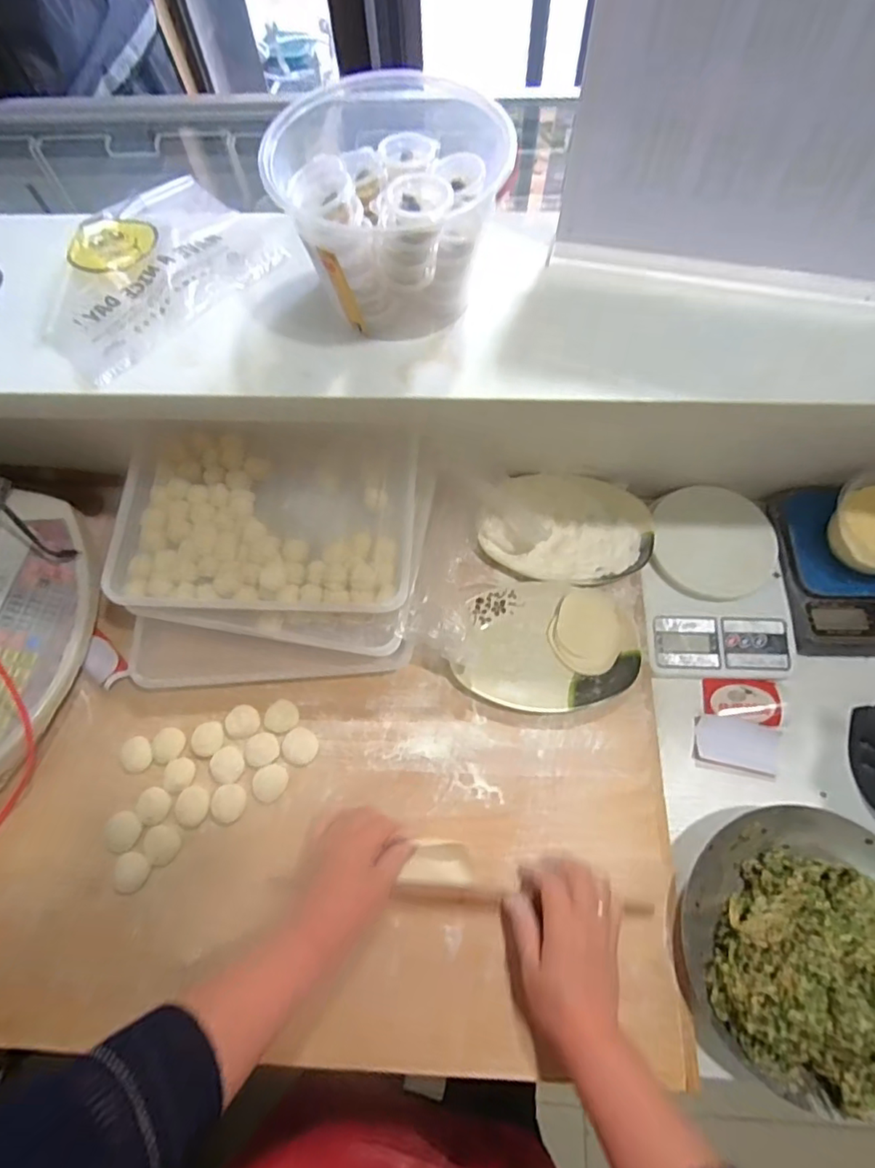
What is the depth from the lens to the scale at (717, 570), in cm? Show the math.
Edges: (717, 487), (717, 676)
True span across the view: about 21.2 cm
Span in the image = 676 - 487 = 189 px
Focal length: about 560 px
Depth = focal length * true span / span in the image = 560 * 21.2 / 189 = 62.8 cm
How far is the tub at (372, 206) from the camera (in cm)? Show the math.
Edges: (387, 69), (387, 340)
True span across the view: about 19.9 cm
Span in the image = 340 - 69 = 271 px
Depth = focal length * true span / span in the image = 560 * 19.9 / 271 = 41.1 cm
